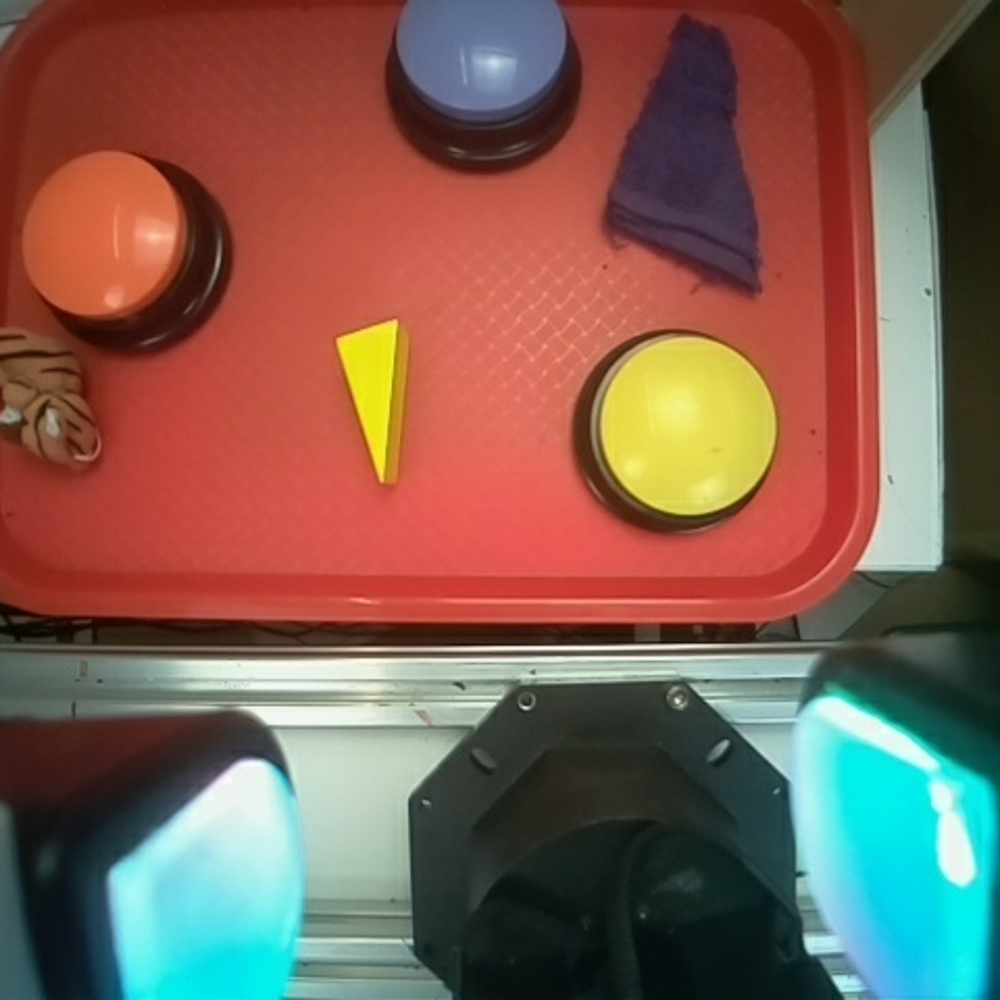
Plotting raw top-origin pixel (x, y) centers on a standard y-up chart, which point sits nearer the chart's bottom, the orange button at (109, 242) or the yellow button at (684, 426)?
The orange button
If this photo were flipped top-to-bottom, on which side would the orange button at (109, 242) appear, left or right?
Left
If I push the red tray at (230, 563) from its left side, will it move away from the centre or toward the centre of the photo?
Toward the centre
